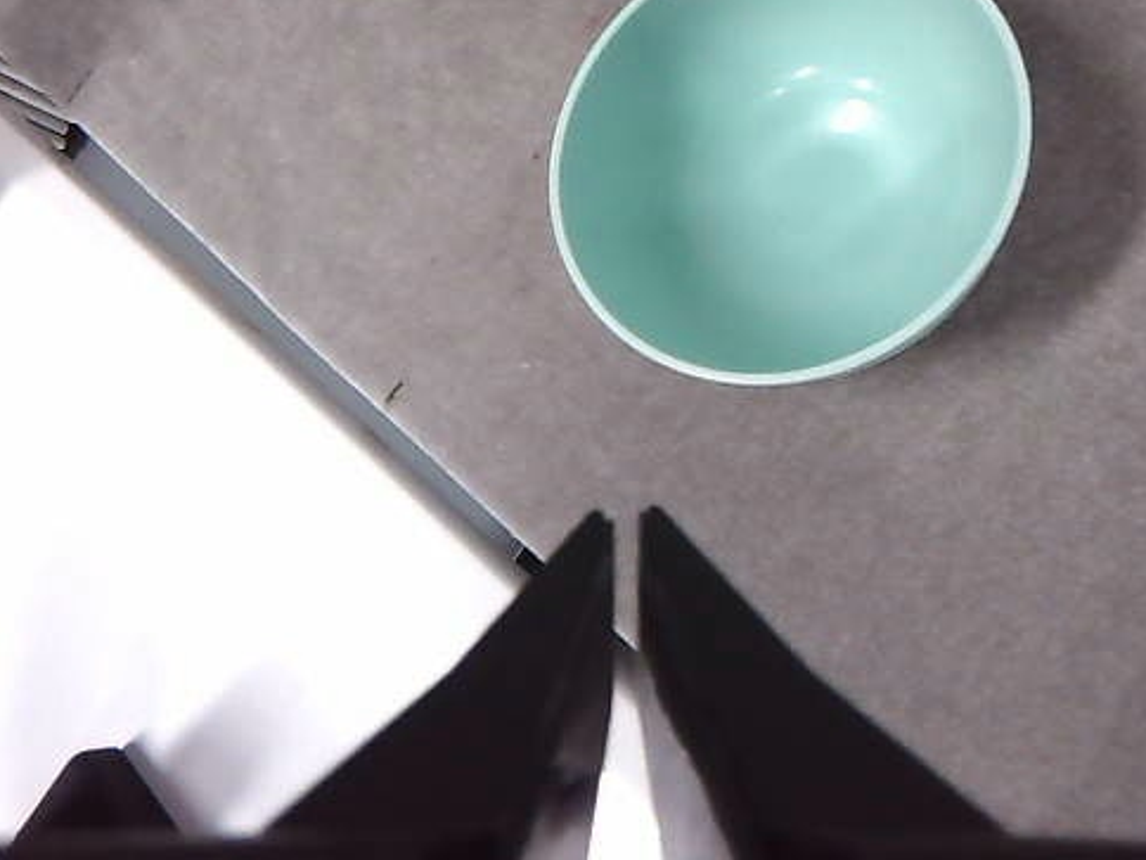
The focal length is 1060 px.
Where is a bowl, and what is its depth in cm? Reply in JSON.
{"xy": [792, 150], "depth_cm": 31.1}
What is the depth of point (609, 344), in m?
0.324
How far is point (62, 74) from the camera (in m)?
0.458
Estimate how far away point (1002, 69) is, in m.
0.245
